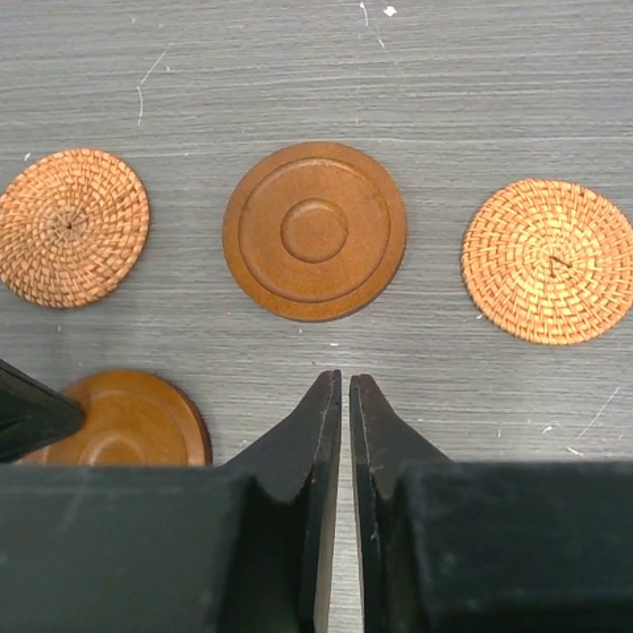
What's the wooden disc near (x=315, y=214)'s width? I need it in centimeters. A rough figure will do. 11
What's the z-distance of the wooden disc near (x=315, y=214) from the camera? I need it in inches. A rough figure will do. 12
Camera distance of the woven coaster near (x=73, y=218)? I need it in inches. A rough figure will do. 13
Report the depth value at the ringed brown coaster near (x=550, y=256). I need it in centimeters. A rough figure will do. 29
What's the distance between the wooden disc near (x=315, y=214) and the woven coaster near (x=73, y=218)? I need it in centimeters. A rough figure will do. 16
